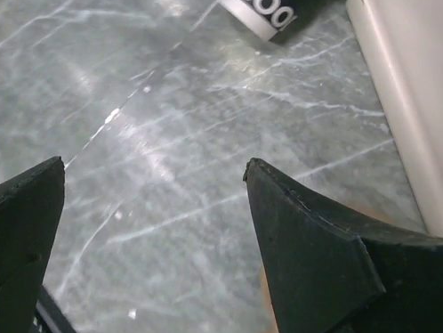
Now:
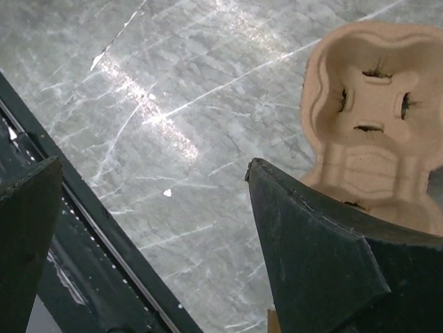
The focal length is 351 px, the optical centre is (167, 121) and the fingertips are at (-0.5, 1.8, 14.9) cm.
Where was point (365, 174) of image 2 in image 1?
out of view
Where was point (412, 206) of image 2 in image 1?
out of view
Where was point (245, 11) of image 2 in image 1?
[212, 142]
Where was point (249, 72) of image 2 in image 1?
[214, 205]
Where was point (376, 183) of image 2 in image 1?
out of view
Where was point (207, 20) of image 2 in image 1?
[174, 145]
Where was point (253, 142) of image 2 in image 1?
[217, 275]
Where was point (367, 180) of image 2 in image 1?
out of view
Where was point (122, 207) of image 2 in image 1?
[86, 324]
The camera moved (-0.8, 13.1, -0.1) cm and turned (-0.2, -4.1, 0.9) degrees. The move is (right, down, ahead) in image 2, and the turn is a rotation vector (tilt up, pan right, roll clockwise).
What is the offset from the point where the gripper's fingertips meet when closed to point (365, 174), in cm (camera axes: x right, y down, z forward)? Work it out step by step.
Same point in image 1: out of view, so can't triangulate
Depth by eye ≈ 24.6 cm
Right of the camera = (x - centre x) × depth / focal length = (365 - 167) × 24.6 / 351 = 13.9 cm
Down from the camera = (y - centre y) × depth / focal length = (174 - 121) × 24.6 / 351 = 3.7 cm
From the fingertips = (right, down, depth) - fingertips = (13.9, 3.7, 24.6) - (-0.5, 1.8, 14.9) = (14.4, 1.9, 9.7) cm
Would the fingertips close on that exact spot? no
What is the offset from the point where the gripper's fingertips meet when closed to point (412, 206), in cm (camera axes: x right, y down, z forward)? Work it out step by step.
Same point in image 1: out of view, so can't triangulate
Depth by eye ≈ 23.9 cm
Right of the camera ≈ 16.9 cm
Down from the camera ≈ 5.8 cm
From the fingertips = (right, down, depth) - fingertips = (16.9, 5.8, 23.9) - (-0.5, 1.8, 14.9) = (17.4, 4.0, 9.0) cm
Would the fingertips close on that exact spot? no
